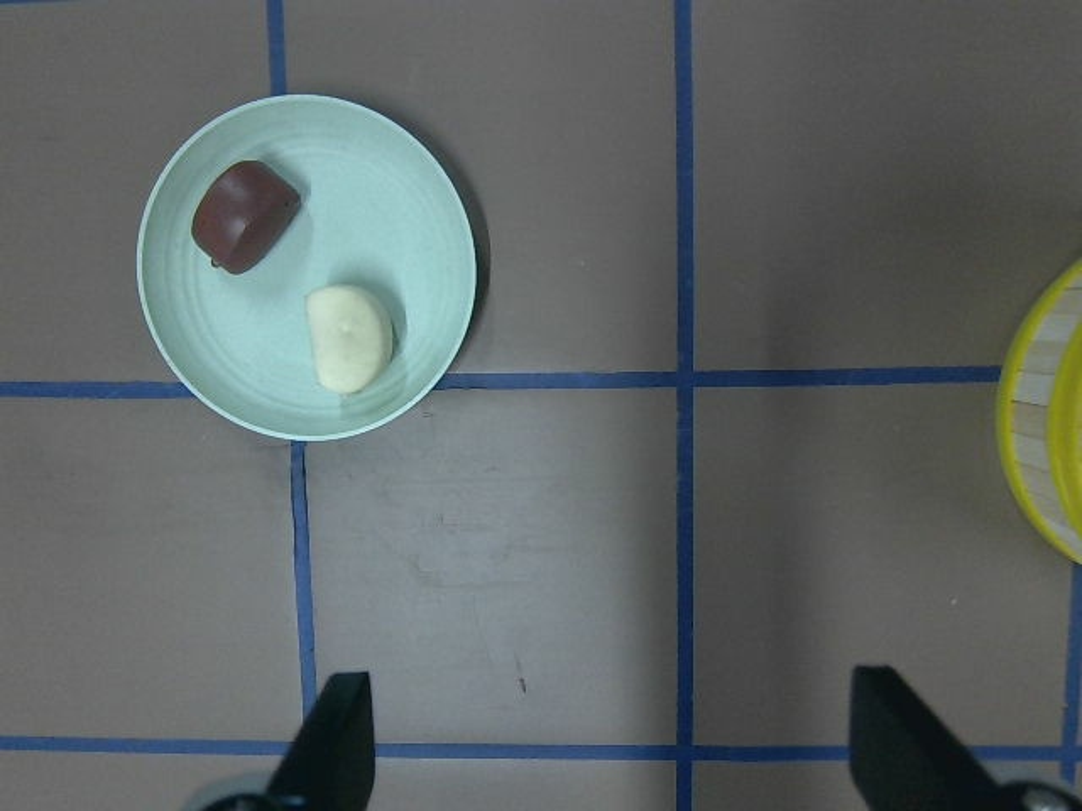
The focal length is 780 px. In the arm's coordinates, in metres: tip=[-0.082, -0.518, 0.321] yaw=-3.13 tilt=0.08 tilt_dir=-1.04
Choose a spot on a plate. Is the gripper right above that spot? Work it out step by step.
Plate: pixel (381, 223)
Where the gripper would land: (589, 475)
Offset right in the image ≈ -0.123 m
Offset up in the image ≈ 0.156 m
Image right, in the arm's axes = (cos(yaw), sin(yaw)) = (cos(-3.13), sin(-3.13)) = (-1.000, -0.012)
Image up, in the arm's axes = (-sin(yaw), cos(yaw)) = (0.012, -1.000)
Move = offset right * image right + offset up * image up = -0.123 * (-1.000, -0.012) + 0.156 * (0.012, -1.000) = (0.125, -0.155) m
Goal = tip + move = (-0.082, -0.518) + (0.125, -0.155) = (0.043, -0.673) m
Length of the move = sqrt(0.125^2 + (-0.155)^2) = 0.199 m
Lined up (within 0.02 m)? 0.199 >= 0.02, so no
